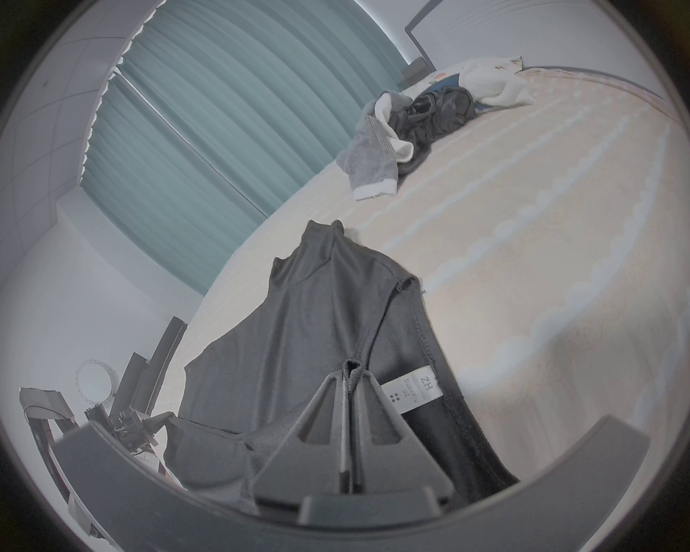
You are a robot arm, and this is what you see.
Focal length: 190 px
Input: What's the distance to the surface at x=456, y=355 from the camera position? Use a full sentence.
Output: The scene depth at the surface at x=456, y=355 is 9.8 cm.
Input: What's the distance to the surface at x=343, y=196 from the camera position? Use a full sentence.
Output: The scene depth at the surface at x=343, y=196 is 41.7 cm.
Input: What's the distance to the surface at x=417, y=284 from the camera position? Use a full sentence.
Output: The scene depth at the surface at x=417, y=284 is 14.5 cm.
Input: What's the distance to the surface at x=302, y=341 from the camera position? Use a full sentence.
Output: The scene depth at the surface at x=302, y=341 is 19.2 cm.
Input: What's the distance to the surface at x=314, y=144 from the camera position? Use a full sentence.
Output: The scene depth at the surface at x=314, y=144 is 126.4 cm.
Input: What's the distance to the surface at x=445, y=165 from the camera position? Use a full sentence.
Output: The scene depth at the surface at x=445, y=165 is 23.0 cm.
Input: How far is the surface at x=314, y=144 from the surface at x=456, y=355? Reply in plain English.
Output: Straight-line distance, the surface at x=314, y=144 to the surface at x=456, y=355: 161.8 cm.
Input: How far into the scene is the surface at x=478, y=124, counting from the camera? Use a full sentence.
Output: From the viewpoint of this photo, the surface at x=478, y=124 is 24.4 cm away.
